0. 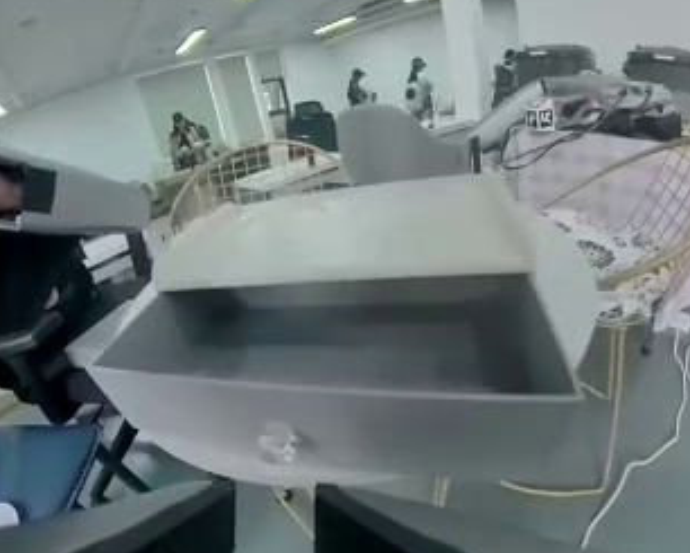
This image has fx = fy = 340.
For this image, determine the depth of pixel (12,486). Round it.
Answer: Its depth is about 35 centimeters.
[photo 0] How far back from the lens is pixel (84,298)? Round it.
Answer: 89 centimeters, roughly.
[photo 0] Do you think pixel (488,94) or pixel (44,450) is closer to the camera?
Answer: Looks like pixel (44,450).
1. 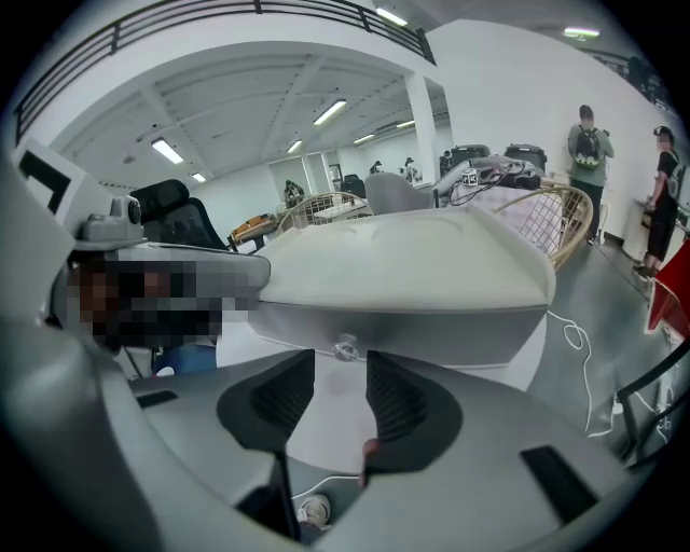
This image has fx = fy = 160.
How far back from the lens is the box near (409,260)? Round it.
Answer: Depth: 12 centimeters.
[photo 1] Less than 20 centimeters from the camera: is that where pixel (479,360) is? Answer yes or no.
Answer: yes
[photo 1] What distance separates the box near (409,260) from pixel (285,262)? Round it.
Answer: About 11 centimeters apart.
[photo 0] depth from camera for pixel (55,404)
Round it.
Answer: I'd say 53 centimeters.
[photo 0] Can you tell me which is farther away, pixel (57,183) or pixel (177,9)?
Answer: That would be pixel (177,9).
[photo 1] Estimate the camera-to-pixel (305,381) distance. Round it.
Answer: Estimated at 8 centimeters.
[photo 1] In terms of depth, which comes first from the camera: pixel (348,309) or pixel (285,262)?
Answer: Looks like pixel (348,309).
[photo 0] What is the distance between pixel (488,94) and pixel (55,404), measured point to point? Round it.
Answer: I'd say 340 centimeters.
